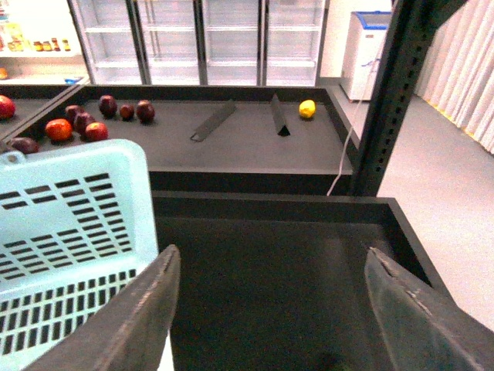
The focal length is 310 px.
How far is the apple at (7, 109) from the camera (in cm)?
129.9
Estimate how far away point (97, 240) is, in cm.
39.6
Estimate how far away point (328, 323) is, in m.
0.567
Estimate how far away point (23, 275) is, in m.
0.403
